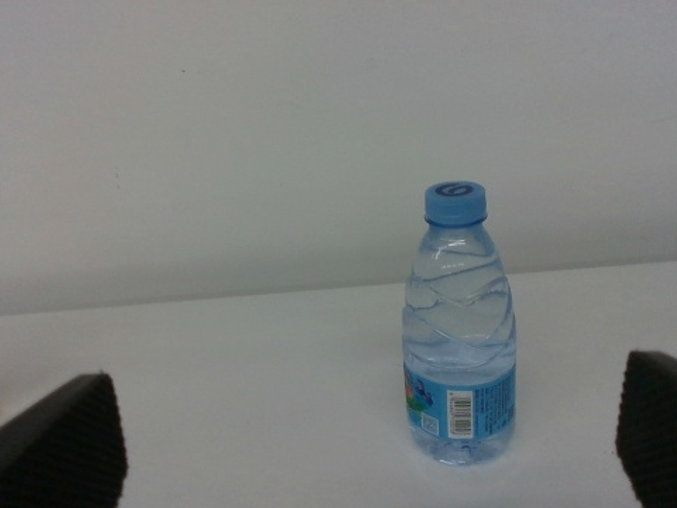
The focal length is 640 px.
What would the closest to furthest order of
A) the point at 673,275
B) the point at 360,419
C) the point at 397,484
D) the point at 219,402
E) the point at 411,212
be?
the point at 397,484 < the point at 360,419 < the point at 219,402 < the point at 673,275 < the point at 411,212

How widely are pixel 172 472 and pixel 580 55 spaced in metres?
0.475

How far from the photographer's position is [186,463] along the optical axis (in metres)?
0.401

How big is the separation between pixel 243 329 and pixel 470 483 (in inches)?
9.72

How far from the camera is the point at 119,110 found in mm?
591

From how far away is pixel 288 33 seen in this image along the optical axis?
56.1cm

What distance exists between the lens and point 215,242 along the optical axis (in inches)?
25.42

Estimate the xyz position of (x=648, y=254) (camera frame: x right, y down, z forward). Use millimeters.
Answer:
(313, 1, 648)

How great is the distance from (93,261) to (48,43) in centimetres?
21.3

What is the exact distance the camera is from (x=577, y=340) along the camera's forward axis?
19.07 inches

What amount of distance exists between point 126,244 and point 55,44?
196 mm

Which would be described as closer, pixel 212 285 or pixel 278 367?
pixel 278 367

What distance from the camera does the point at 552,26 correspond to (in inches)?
21.88

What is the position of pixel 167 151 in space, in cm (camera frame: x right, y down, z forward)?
(-16.3, -9.7, 60.7)

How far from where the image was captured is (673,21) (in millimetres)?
554

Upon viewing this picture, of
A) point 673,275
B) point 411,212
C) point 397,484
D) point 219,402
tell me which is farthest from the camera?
point 411,212

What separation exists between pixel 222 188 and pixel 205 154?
0.036m

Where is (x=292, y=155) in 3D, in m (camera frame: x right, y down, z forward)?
(-0.044, -0.094, 0.609)

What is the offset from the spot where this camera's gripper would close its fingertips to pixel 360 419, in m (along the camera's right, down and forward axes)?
(0.007, 0.077, 0.304)

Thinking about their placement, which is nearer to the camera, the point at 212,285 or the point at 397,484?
the point at 397,484

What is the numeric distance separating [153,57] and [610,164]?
1.426ft

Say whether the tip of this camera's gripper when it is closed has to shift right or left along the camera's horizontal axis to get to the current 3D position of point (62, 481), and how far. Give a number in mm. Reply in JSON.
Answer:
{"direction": "left", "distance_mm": 52}

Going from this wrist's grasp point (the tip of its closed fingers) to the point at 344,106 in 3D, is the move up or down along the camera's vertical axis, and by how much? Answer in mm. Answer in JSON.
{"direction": "up", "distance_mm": 169}

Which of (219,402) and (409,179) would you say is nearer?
(219,402)

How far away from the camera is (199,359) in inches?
20.05

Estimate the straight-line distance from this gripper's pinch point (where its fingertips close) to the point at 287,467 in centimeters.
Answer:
29.0

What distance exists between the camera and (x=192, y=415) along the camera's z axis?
1.458 feet
